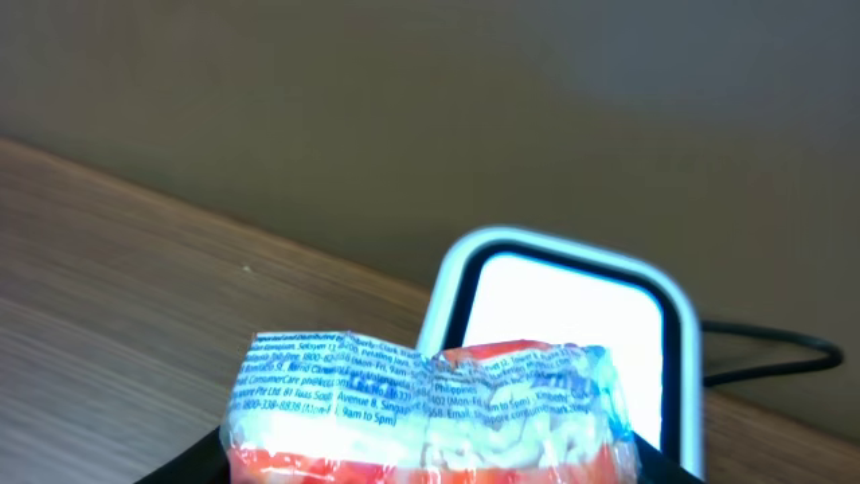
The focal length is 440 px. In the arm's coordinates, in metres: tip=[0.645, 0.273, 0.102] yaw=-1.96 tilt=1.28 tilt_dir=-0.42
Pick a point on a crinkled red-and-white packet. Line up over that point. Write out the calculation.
Crinkled red-and-white packet: at (430, 402)
Going straight down, the gripper lands: below the picture
Error right in the picture ~ -0.002 m
Error up in the picture ~ -0.015 m (measured in the arm's xy plane; from this camera angle, the point appears above the landing spot)
Picture right, in the arm's axes = (cos(yaw), sin(yaw)) = (cos(-1.96), sin(-1.96)) = (-0.379, -0.925)
Picture up, in the arm's axes = (-sin(yaw), cos(yaw)) = (0.925, -0.379)
Move = error right * picture right + error up * picture up = -0.002 * (-0.379, -0.925) + (-0.015) * (0.925, -0.379) = (-0.013, 0.008) m
New position = tip + move = (0.645, 0.273) + (-0.013, 0.008) = (0.632, 0.281) m
Length of the move = sqrt((-0.013)**2 + 0.008**2) = 0.015 m
Lined up before moving (within 0.02 m)? 0.015 < 0.02, so yes
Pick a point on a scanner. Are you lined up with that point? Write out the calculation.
Scanner: at (565, 316)
Going straight down, the gripper lands: below the picture
Error right in the picture ~ 0.053 m
Error up in the picture ~ 0.049 m
Picture right, in the arm's axes = (cos(yaw), sin(yaw)) = (cos(-1.96), sin(-1.96)) = (-0.379, -0.925)
Picture up, in the arm's axes = (-sin(yaw), cos(yaw)) = (0.925, -0.379)
Move = error right * picture right + error up * picture up = 0.053 * (-0.379, -0.925) + 0.049 * (0.925, -0.379) = (0.025, -0.068) m
New position = tip + move = (0.645, 0.273) + (0.025, -0.068) = (0.670, 0.205) m
Length of the move = sqrt(0.025**2 + (-0.068)**2) = 0.072 m
Lined up (within 0.02 m)? 0.072 >= 0.02, so no
